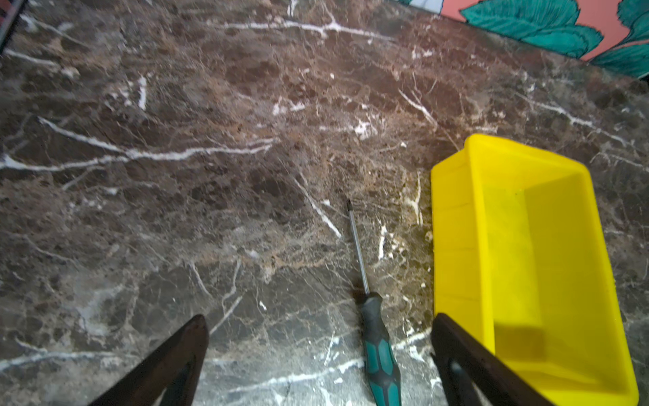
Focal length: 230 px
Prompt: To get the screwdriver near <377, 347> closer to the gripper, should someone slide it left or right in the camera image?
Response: left

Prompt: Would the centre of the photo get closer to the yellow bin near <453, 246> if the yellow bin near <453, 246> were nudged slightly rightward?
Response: no

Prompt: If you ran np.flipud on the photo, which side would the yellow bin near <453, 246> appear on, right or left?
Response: right

